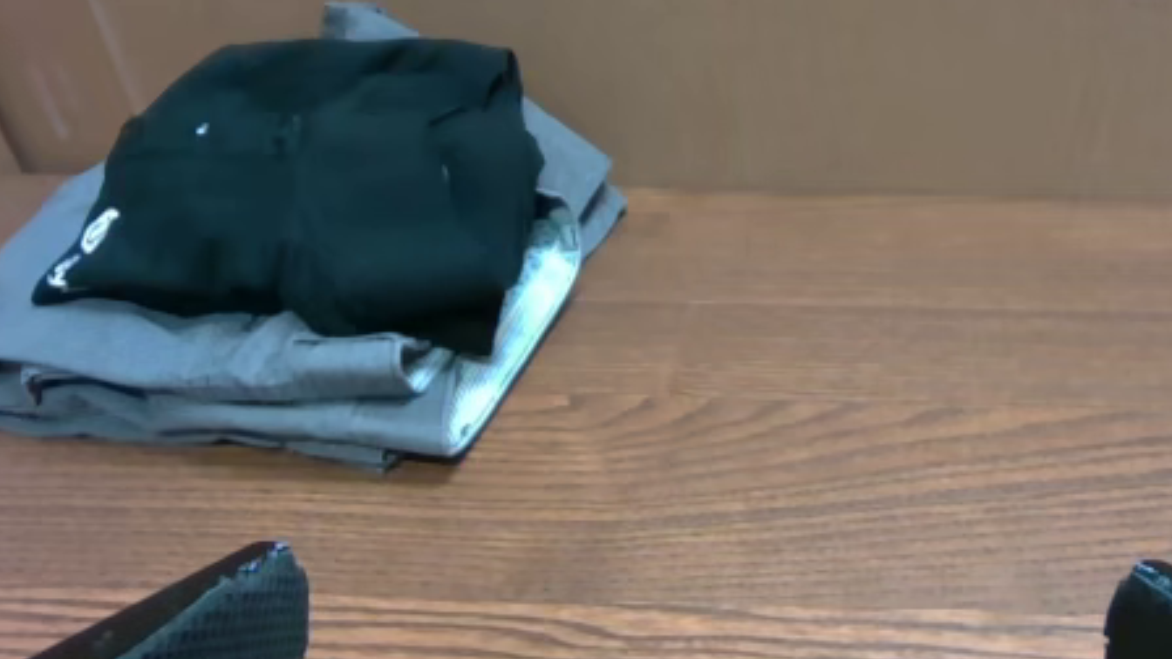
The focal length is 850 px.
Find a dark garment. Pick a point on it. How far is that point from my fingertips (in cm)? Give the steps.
Where the fingertips would meet: pixel (705, 593), depth: about 9.5 cm
Dark garment: pixel (320, 189), depth: about 37.6 cm
Ahead = object depth - fingertip depth = 37.6 - 9.5 = 28.1 cm
Right of the fingertips: about -17.4 cm
Down from the fingertips: about -7.9 cm
Total distance = sqrt(ahead^2 + right^2 + down^2) = sqrt(28.1^2 + (-17.4)^2 + (-7.9)^2) = 34.0 cm
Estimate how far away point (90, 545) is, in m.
0.32
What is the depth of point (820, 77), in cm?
57.3
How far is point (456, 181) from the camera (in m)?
0.39
